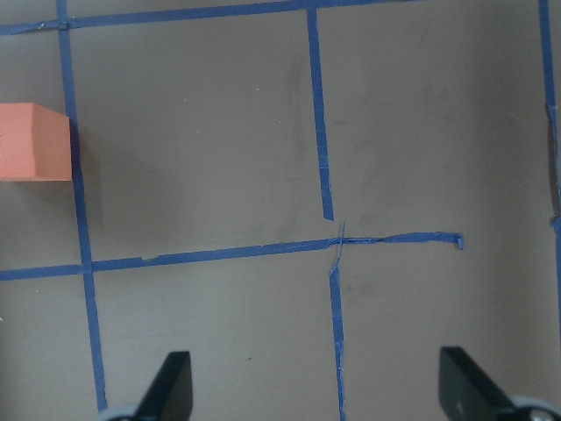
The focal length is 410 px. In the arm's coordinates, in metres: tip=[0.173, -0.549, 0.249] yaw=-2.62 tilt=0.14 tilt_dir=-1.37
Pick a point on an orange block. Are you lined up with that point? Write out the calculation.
Orange block: pixel (33, 132)
Going straight down, the gripper lands at: (286, 275)
Error right in the picture ≈ -0.212 m
Error up in the picture ≈ 0.135 m
Picture right, in the arm's axes = (cos(yaw), sin(yaw)) = (cos(-2.62), sin(-2.62)) = (-0.867, -0.498)
Picture up, in the arm's axes = (-sin(yaw), cos(yaw)) = (0.498, -0.867)
Move = error right * picture right + error up * picture up = -0.212 * (-0.867, -0.498) + 0.135 * (0.498, -0.867) = (0.251, -0.011) m
Target = tip + move = (0.173, -0.549) + (0.251, -0.011) = (0.424, -0.560) m
Distance to move = sqrt(0.251^2 + (-0.011)^2) = 0.251 m
Lined up (within 0.02 m)? 0.251 >= 0.02, so no
